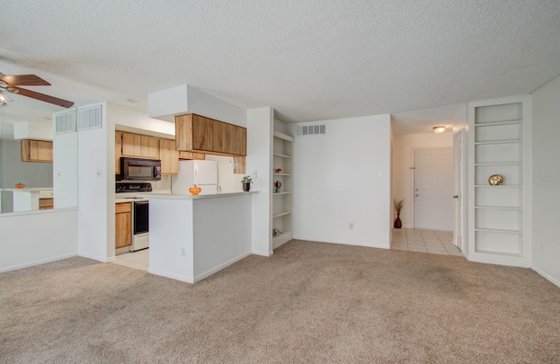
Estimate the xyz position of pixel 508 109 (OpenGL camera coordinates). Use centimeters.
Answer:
(350, 112, -386)

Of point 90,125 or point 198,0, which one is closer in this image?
point 198,0

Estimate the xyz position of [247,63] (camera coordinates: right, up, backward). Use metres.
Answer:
(-0.33, 1.21, -2.53)

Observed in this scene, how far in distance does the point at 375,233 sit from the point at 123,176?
474 cm

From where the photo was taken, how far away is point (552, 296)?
277 cm

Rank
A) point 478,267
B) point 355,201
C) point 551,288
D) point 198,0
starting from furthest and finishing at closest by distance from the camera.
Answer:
1. point 355,201
2. point 478,267
3. point 551,288
4. point 198,0

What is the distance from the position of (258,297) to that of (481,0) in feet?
10.1

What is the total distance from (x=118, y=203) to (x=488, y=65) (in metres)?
5.36

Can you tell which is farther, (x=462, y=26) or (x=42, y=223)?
(x=42, y=223)

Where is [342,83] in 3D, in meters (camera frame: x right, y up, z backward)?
(0.77, 1.22, -3.08)

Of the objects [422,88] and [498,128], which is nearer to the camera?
[422,88]

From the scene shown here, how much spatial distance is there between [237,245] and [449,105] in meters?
4.09

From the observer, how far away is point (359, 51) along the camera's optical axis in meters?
2.29

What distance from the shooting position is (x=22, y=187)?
12.5ft

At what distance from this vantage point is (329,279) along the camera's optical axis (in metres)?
3.20

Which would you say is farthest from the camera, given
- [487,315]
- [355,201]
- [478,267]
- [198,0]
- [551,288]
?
[355,201]

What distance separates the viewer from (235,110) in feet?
13.3

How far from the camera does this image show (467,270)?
3.57 metres

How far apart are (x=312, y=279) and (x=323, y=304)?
629 mm

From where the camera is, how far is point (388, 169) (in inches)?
183

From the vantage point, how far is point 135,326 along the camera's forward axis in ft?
7.07

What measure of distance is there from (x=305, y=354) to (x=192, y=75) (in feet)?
9.53

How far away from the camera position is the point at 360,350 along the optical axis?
1.87 metres
